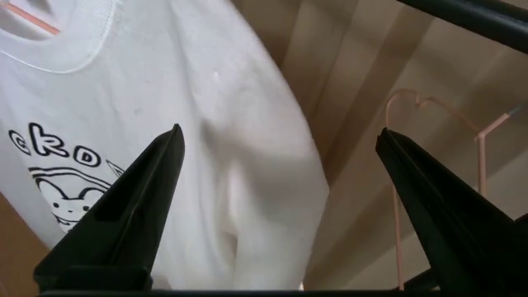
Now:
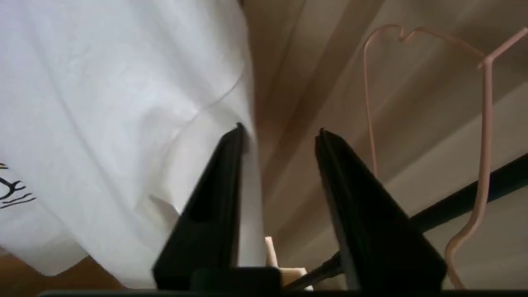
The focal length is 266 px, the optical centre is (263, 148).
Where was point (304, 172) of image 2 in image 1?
[335, 215]
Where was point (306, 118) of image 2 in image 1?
[336, 164]
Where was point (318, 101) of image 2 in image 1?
[346, 148]
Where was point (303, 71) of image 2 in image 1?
[332, 122]
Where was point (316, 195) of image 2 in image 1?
[347, 238]
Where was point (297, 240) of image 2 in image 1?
[328, 285]
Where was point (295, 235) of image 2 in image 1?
[326, 279]
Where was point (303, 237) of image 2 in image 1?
[334, 281]
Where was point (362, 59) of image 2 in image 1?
[386, 113]
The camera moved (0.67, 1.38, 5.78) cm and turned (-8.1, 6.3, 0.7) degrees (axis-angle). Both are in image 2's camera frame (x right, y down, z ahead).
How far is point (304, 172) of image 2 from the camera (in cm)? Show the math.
In image 1: (335, 215)
Lens distortion: small
With the camera's turn undone = (335, 215) rotated by (8.1, -6.3, -0.7) degrees = (304, 174)
Parallax in y = 174 − 172 = 2 px, too small to triangulate
Estimated depth ≈ 77.9 cm
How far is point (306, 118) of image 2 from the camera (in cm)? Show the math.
In image 1: (336, 164)
Lens distortion: small
With the camera's turn undone = (336, 164) rotated by (8.1, -6.3, -0.7) degrees = (305, 126)
Parallax in y = 126 − 118 = 8 px, too small to triangulate
Estimated depth ≈ 65.1 cm
